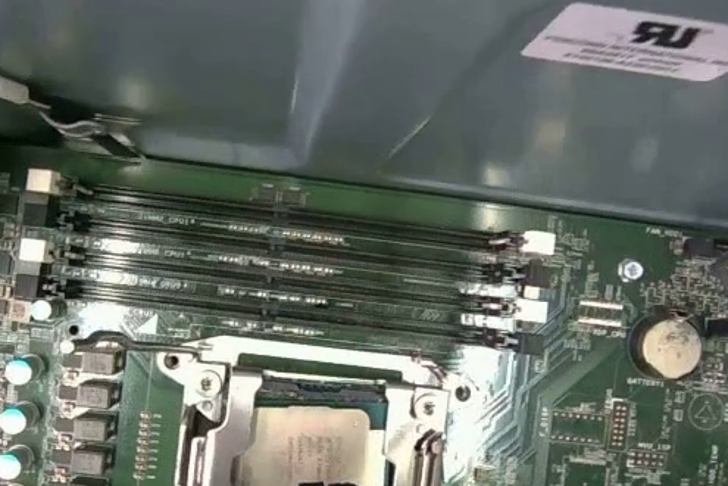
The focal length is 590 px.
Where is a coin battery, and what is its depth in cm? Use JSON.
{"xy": [665, 345], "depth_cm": 18.7}
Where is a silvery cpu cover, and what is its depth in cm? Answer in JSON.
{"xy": [209, 444], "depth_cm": 17.6}
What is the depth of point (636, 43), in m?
0.081
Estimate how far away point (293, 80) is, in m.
0.118
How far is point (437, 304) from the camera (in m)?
0.188
